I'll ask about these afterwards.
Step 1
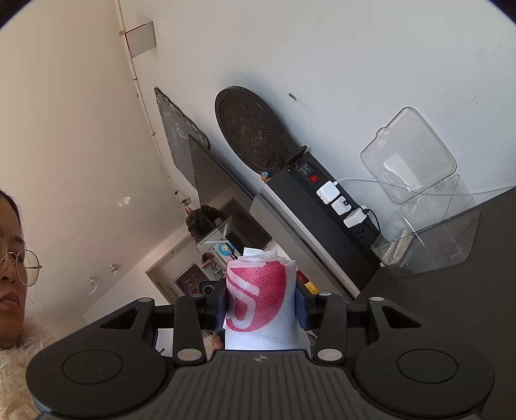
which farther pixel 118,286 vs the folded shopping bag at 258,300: Pixel 118,286.
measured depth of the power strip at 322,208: 751mm.
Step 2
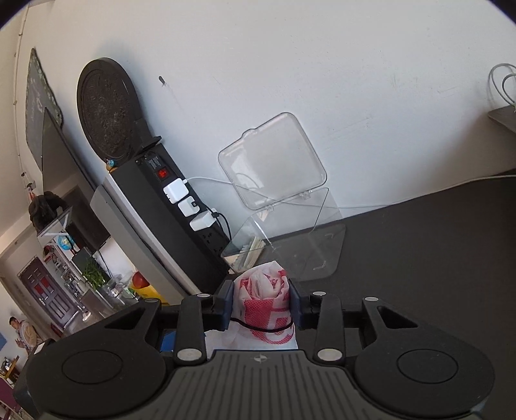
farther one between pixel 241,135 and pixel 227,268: Pixel 227,268.
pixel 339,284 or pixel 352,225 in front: Pixel 339,284.
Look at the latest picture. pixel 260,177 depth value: 586mm.
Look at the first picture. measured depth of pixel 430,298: 352mm.
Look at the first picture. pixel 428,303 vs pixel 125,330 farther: Pixel 428,303.
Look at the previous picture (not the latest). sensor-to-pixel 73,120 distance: 1538mm.
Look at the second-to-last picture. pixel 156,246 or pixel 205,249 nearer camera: Pixel 205,249.
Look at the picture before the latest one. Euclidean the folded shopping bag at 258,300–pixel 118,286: 6616mm.
